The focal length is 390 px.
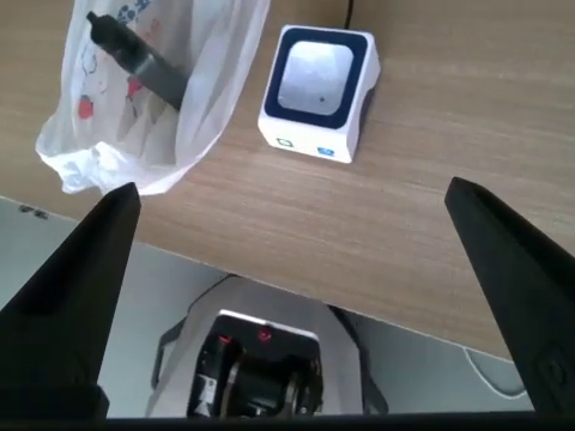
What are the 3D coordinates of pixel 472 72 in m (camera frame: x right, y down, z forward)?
(0.184, -0.144, 0.405)

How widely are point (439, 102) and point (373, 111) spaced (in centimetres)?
6.5

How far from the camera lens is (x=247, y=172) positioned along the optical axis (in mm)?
449

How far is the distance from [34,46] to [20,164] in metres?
0.194

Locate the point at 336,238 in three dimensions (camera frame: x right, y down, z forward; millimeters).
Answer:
(49, 24, 411)

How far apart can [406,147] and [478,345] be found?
19.7 centimetres

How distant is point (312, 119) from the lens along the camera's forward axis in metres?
0.378

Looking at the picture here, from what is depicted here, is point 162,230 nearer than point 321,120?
No

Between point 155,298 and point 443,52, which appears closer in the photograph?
point 443,52

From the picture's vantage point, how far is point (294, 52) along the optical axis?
1.268 ft

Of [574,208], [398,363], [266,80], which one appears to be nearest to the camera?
[574,208]

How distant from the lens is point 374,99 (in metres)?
0.426

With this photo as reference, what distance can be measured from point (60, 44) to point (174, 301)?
0.878m

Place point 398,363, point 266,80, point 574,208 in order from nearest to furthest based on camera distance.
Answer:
point 574,208 → point 266,80 → point 398,363

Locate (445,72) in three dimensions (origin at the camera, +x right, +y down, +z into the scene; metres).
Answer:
(0.160, -0.147, 0.413)

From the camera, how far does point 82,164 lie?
0.384 meters

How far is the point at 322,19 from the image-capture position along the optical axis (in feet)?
1.500

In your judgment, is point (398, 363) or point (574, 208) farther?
point (398, 363)

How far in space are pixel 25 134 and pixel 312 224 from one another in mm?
453

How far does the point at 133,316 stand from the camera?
1284mm

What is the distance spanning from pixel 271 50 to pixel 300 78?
110mm

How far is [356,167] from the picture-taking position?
419 millimetres

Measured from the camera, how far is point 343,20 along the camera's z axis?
1.474 feet
